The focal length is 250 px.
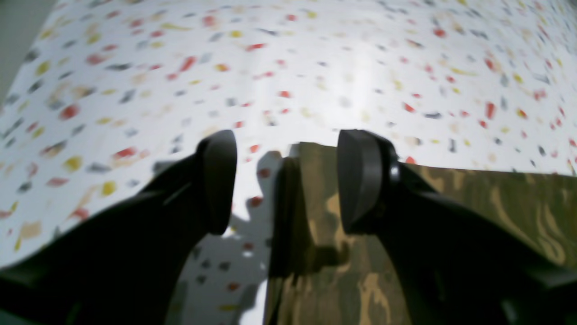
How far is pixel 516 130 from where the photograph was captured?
0.24 m

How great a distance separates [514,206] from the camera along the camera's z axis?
0.20 m

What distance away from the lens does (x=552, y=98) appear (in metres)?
0.26

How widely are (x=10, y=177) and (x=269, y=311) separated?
0.21m

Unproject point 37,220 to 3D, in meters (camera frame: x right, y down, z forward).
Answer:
(-0.180, 0.039, 0.169)

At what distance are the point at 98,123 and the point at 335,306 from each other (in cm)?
23.4

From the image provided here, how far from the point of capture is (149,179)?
0.621 ft

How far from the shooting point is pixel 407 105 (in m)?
0.24

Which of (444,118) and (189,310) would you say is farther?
(444,118)

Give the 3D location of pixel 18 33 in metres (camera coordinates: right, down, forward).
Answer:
(-0.250, -0.120, 0.215)

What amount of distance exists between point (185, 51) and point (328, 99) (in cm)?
14.6

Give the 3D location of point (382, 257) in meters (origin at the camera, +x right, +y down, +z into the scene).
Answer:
(0.068, 0.071, 0.188)

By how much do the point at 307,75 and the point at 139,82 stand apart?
153mm

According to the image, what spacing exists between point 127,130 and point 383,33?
10.62 inches

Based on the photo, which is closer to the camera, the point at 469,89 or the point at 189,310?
the point at 189,310

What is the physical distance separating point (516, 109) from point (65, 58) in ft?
1.42

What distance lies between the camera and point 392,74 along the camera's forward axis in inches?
9.82

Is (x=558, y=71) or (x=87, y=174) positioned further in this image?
(x=558, y=71)

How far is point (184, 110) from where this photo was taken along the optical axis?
21.3cm

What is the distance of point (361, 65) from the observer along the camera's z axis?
25.0 centimetres

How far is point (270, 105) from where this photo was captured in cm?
22.7
